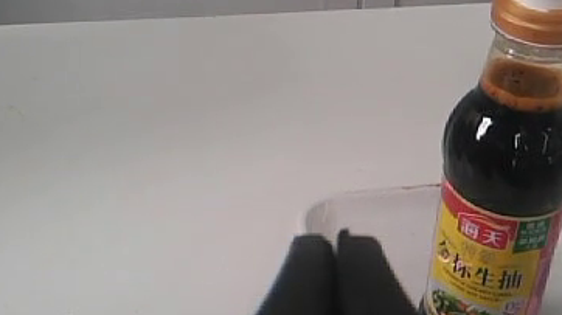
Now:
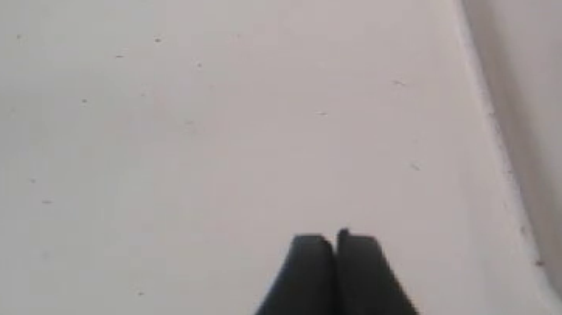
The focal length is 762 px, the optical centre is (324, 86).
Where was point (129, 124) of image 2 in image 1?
out of view
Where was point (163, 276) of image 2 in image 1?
out of view
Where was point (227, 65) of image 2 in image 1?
out of view
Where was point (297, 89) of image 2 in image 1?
out of view
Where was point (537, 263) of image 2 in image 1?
out of view
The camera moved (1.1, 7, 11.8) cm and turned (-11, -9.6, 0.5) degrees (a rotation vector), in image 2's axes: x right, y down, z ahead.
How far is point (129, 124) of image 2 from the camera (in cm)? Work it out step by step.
Same point in image 1: out of view, so can't triangulate
Depth by eye ≈ 33.6 cm
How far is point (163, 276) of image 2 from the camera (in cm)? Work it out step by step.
Same point in image 1: out of view, so can't triangulate
Depth by eye ≈ 27.7 cm
